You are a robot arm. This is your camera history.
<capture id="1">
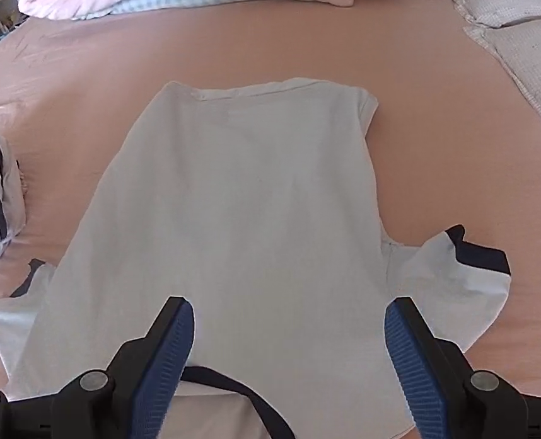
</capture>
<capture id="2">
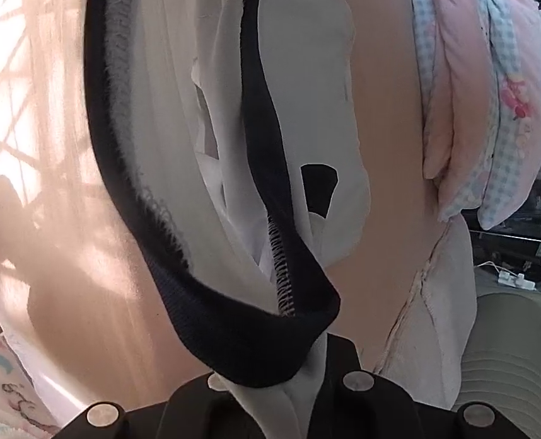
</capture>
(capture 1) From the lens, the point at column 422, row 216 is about 35 centimetres away.
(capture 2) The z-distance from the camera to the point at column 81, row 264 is 24 centimetres.
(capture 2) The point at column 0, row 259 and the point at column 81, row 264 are 21 centimetres apart.
